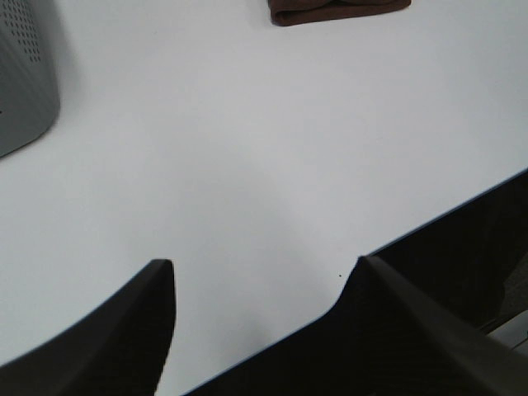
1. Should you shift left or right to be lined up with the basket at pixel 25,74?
Left
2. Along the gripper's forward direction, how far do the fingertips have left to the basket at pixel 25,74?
10.0 in
